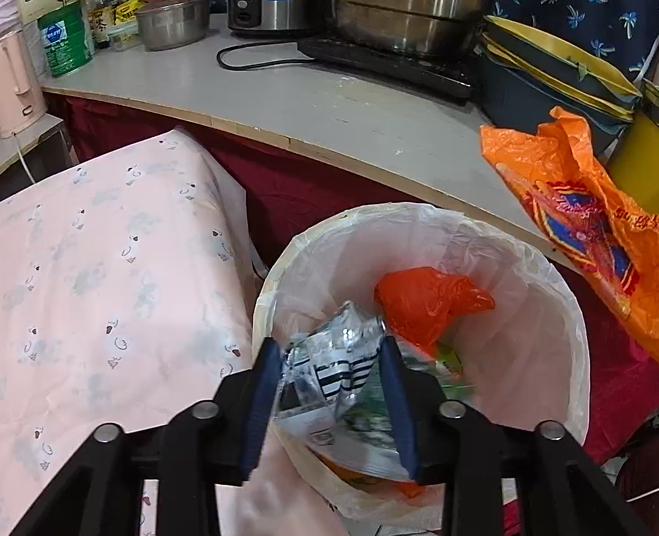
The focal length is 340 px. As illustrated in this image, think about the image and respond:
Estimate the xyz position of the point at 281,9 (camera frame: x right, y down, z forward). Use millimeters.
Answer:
(-95, -513, 533)

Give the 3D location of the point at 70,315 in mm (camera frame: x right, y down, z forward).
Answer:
(-213, 41, 220)

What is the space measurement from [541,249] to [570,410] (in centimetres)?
15.1

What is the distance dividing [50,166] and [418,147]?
754mm

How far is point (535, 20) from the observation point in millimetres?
501

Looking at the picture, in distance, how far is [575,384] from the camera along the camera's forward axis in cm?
18.0

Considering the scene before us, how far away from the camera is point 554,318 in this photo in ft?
0.75

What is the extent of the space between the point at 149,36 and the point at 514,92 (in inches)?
29.03

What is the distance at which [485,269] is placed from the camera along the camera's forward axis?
0.969 ft

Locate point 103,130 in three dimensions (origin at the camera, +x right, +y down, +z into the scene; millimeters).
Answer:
(-539, -323, 632)

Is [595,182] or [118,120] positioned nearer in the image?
[595,182]

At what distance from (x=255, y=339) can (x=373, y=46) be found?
0.46 metres

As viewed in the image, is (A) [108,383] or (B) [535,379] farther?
(B) [535,379]

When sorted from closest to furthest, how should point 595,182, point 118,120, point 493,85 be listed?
point 595,182, point 493,85, point 118,120

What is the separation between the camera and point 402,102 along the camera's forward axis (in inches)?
16.12

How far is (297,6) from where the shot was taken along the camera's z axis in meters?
0.54

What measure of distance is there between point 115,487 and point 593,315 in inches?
21.18

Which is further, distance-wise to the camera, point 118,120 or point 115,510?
point 118,120

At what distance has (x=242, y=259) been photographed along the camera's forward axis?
1.089 ft

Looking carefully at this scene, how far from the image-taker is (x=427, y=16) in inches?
14.48

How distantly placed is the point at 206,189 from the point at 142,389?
21.3 centimetres

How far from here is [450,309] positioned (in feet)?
0.97

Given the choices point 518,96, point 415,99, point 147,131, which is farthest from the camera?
point 147,131
